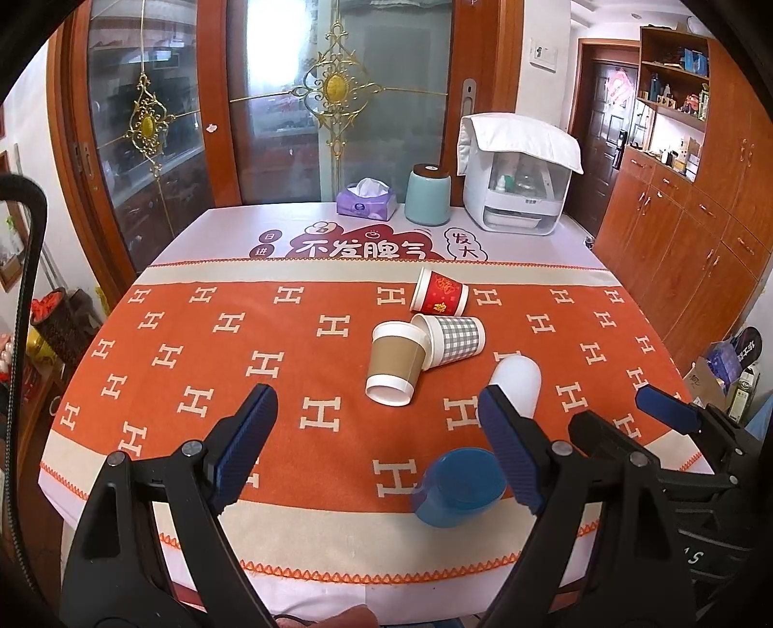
- What's the distance between the red cup @ (438, 295) and the purple tissue pack @ (377, 208)?
- Best guess: 36.5 cm.
- Find the true width of the brown paper cup @ (401, 345).
- It measures about 6.1 cm.
- What depth would a depth sensor at the camera report for the red cup @ (438, 295)?
- That's 43.5 cm.
- How far off is the white appliance from whoever took this picture?
- Looks like 61.0 cm.
- Looking at this photo, what's the depth of the brown paper cup @ (401, 345)?
- 34.5 cm or so.
